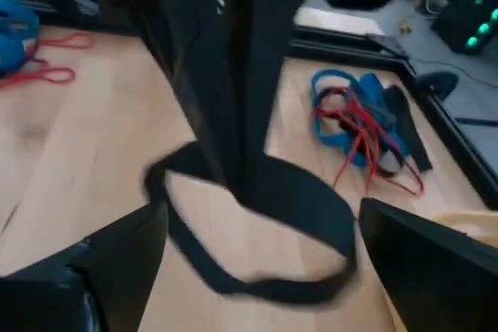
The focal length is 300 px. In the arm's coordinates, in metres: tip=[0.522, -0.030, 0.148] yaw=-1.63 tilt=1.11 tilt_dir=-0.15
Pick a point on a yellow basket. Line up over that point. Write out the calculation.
Yellow basket: at (494, 227)
Going straight down, the gripper lands at: (208, 324)
Offset right in the picture ~ 0.214 m
Offset up in the picture ~ 0.064 m
Picture right, in the arm's axes = (cos(yaw), sin(yaw)) = (cos(-1.63), sin(-1.63)) = (-0.059, -0.998)
Picture up, in the arm's axes = (-sin(yaw), cos(yaw)) = (0.998, -0.059)
Move = offset right * picture right + offset up * picture up = 0.214 * (-0.059, -0.998) + 0.064 * (0.998, -0.059) = (0.051, -0.217) m
Goal = tip + move = (0.522, -0.030) + (0.051, -0.217) = (0.573, -0.247) m
Distance to move = sqrt(0.051**2 + (-0.217)**2) = 0.223 m
Lined up already (within 0.02 m)? 0.223 >= 0.02, so no
